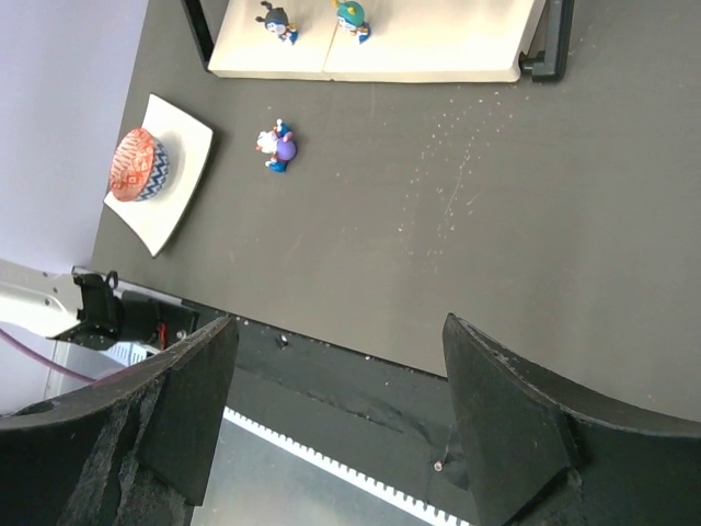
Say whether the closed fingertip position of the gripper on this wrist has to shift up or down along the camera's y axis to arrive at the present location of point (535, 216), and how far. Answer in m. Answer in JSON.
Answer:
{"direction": "up", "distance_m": 0.065}

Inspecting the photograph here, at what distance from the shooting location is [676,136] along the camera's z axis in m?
0.329

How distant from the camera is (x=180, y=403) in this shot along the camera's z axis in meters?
0.097

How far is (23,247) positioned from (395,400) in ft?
2.426

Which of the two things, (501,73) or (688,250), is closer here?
(688,250)

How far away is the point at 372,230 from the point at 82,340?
400 millimetres

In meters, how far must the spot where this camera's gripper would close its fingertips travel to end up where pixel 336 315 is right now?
0.332

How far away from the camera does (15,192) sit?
742 mm

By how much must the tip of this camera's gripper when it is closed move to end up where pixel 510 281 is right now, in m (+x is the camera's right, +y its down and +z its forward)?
(0.147, -0.007, 0.233)

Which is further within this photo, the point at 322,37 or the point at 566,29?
the point at 322,37

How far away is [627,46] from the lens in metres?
0.356

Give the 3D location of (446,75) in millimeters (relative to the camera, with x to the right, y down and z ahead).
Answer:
(95, -190, 422)

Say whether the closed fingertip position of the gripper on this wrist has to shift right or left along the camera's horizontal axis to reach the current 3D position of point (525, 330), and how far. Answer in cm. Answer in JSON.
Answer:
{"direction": "right", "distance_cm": 15.5}

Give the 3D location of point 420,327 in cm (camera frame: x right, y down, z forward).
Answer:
(6.9, 6.0, 42.4)

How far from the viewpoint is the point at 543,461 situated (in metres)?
0.074

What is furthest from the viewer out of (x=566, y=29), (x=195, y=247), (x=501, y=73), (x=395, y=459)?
(x=195, y=247)

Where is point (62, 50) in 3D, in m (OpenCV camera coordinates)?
(-0.517, -0.388, 0.763)

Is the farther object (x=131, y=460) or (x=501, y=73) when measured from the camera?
(x=501, y=73)

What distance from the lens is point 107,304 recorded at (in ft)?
1.850

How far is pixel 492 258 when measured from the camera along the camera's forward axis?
394mm

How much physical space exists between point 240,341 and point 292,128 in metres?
0.284

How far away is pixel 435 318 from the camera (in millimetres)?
416

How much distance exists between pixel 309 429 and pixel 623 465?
45.4 cm

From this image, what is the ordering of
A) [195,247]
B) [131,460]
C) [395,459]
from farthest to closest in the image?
[195,247] > [395,459] > [131,460]

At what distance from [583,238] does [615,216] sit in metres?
0.029

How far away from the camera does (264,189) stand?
571mm

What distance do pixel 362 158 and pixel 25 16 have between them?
0.672 m
